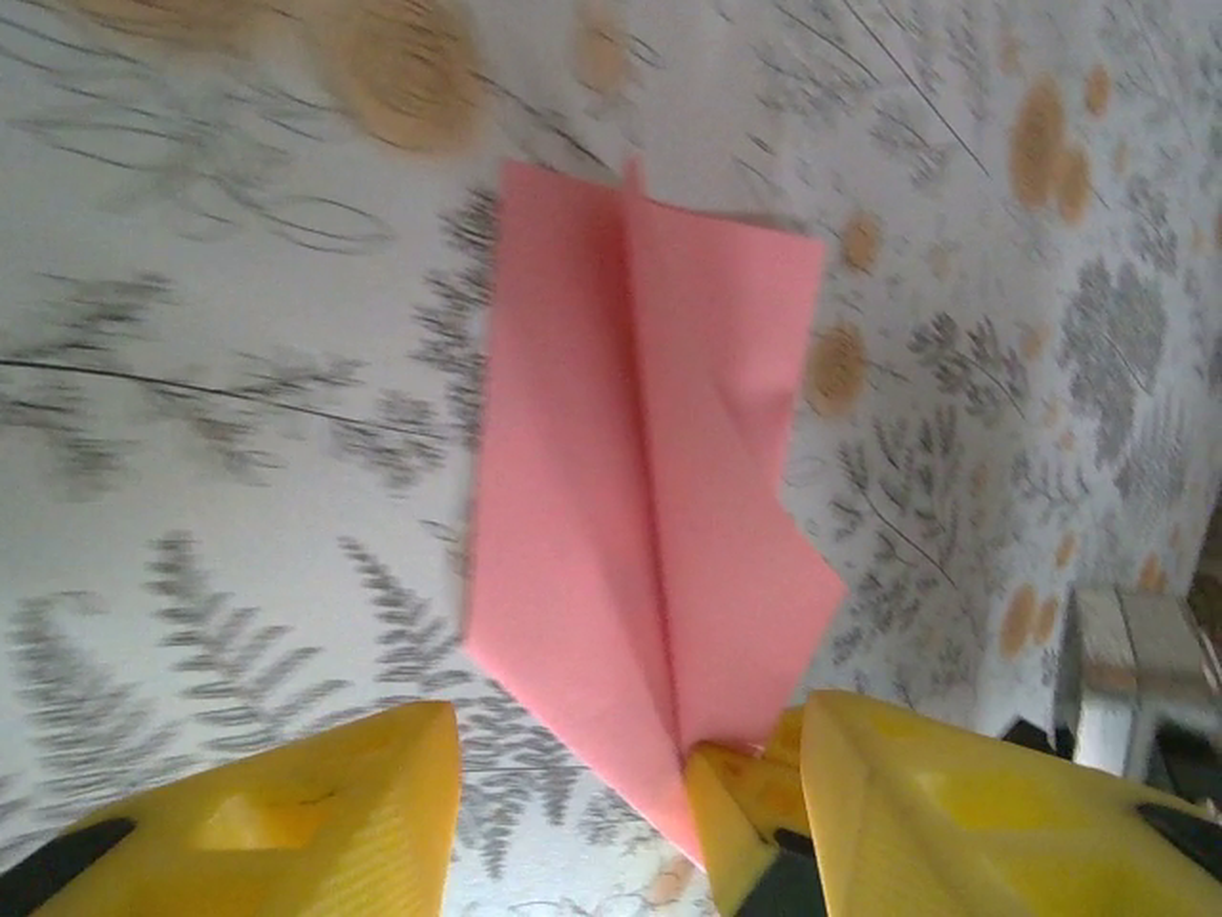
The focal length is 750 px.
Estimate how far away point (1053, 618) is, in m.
0.40
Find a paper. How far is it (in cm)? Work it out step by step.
Position in the image: (655, 602)
Opposite edges: (637, 809), (686, 213)
Apparent span = sqrt((686 - 637)**2 + (809 - 213)**2) = 598 px
Actual span ~ 15.8 cm
Depth = focal length * actual span / apparent span = 750 * 15.8 / 598 = 19.8 cm
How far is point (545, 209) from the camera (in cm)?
15.0
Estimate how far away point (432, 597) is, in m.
0.15
